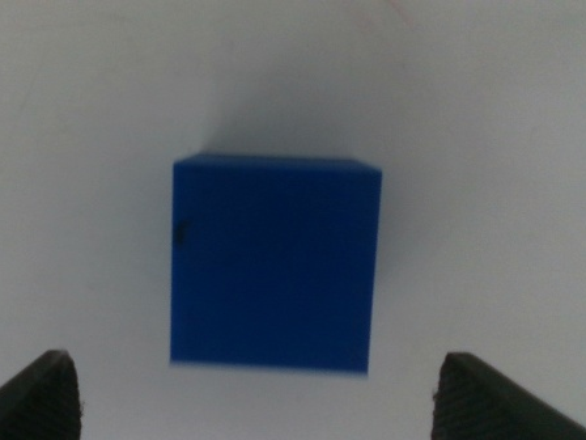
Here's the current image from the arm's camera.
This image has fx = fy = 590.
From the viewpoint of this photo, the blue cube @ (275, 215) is 14.3 cm away.
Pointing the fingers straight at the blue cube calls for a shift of 0.6 cm to the right and 2.7 cm up.
